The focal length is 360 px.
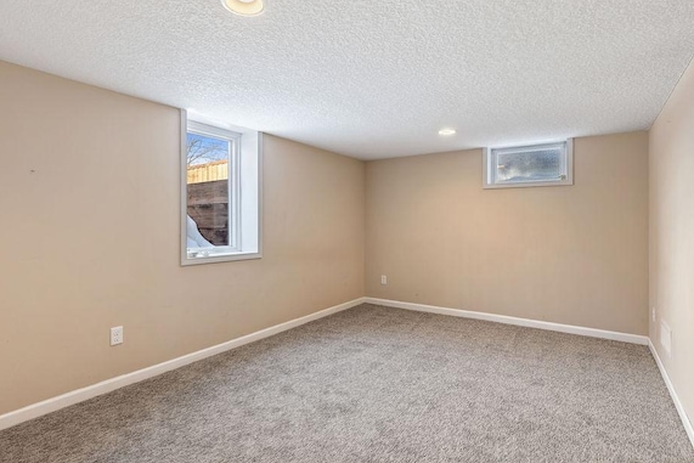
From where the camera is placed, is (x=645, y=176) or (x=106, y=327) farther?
(x=645, y=176)

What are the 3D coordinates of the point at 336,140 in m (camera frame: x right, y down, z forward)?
(-0.11, -1.00, 3.99)

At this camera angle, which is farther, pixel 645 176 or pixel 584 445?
pixel 645 176

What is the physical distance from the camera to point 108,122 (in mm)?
2590

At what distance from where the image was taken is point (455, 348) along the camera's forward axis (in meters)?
3.35

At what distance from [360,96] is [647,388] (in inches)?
114

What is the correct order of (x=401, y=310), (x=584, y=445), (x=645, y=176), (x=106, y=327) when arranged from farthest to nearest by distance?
(x=401, y=310) > (x=645, y=176) > (x=106, y=327) > (x=584, y=445)

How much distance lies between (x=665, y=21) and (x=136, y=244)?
339 cm

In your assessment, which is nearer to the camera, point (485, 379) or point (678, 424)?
point (678, 424)

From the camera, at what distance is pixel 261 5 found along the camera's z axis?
156 cm

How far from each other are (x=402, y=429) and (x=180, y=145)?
8.75 feet

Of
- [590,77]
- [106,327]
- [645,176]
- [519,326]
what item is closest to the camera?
[590,77]

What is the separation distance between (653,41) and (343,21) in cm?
157

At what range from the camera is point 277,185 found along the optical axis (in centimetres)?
392

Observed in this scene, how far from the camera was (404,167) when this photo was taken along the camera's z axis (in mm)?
4879

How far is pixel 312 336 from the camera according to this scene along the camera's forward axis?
3.78 meters

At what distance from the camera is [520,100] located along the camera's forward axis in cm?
264

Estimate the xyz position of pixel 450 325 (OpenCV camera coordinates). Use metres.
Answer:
(1.19, 1.07, 4.11)

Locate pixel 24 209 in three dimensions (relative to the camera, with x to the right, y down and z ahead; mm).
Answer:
(-1907, -130, 2237)

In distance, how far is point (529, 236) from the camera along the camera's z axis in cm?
399

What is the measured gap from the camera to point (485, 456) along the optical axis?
1.79m

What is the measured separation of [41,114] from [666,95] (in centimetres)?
411

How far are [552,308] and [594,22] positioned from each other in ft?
10.1
